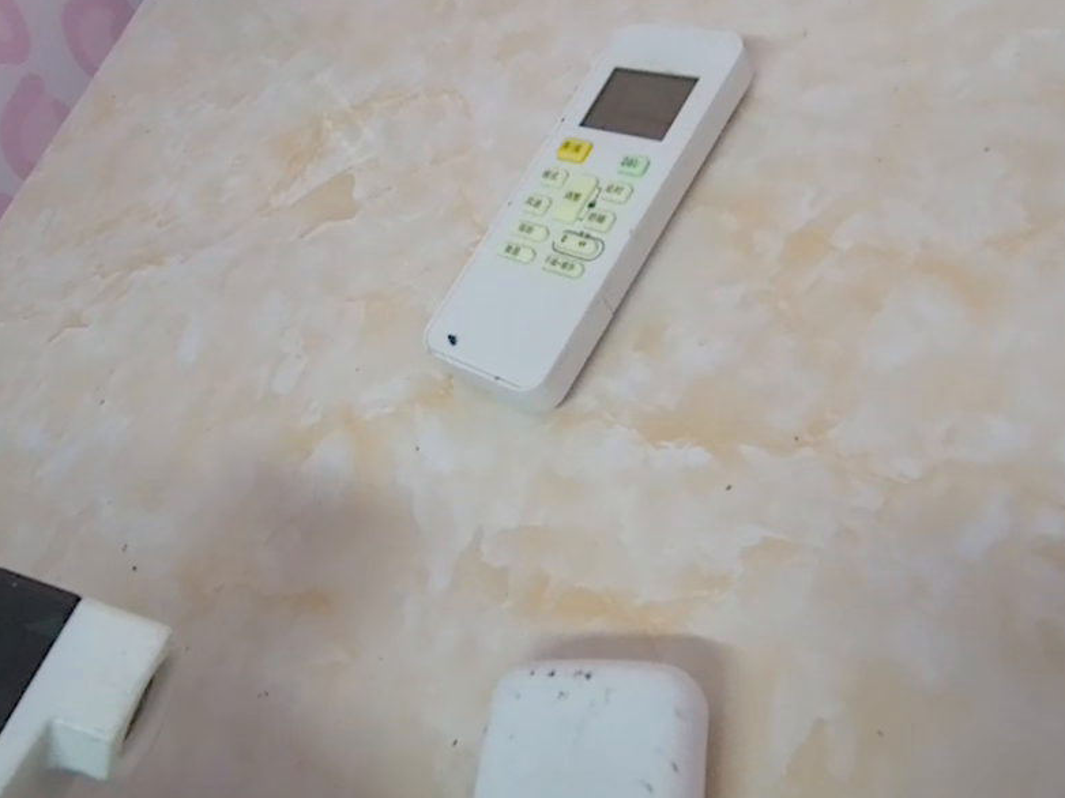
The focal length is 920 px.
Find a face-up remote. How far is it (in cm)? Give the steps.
Pixel: (574, 233)
Endpoints: (482, 386), (692, 31)
Size in pixels = √((692 - 482)² + (386 - 31)²) = 412 px
True size ≈ 13.2 cm
Distance from the camera = focal length · true size / size in pixels = 920 · 13.2 / 412 = 29.5 cm
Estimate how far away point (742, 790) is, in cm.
20.3
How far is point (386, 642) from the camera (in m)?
0.265
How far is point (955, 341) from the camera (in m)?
0.230
